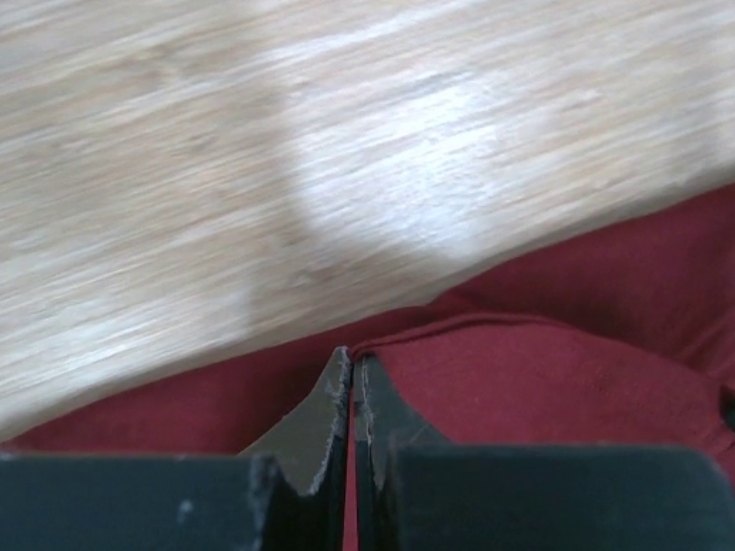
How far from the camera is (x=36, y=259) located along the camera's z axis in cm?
17.9

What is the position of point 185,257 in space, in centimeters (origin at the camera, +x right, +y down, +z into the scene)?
(-6.2, -0.6, 19.1)

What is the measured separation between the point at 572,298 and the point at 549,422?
5.1 cm

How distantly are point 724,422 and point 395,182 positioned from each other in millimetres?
165

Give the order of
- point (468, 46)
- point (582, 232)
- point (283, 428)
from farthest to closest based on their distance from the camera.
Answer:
point (582, 232)
point (468, 46)
point (283, 428)

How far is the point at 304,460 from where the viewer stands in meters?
0.077

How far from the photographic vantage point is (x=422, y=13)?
187 mm

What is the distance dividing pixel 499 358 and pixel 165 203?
131 mm

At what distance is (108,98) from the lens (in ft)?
0.561

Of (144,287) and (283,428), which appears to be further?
(144,287)

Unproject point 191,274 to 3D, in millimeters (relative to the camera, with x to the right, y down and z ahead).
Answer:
(-61, 0, 193)

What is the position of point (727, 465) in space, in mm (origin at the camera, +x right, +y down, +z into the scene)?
(168, 89, 255)

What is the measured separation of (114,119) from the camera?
0.173 metres

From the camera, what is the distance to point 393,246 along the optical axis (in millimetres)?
209

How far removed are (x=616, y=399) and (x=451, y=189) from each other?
108 millimetres

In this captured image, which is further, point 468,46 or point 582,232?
point 582,232

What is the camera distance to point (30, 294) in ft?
0.597

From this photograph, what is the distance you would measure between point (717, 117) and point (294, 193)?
17.4 centimetres

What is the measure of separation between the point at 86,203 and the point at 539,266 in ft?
0.539

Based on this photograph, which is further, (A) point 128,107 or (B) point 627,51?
(B) point 627,51

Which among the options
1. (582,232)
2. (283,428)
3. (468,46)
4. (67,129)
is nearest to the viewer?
(283,428)

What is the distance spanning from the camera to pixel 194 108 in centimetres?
17.8

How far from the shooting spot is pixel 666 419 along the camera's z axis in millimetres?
226
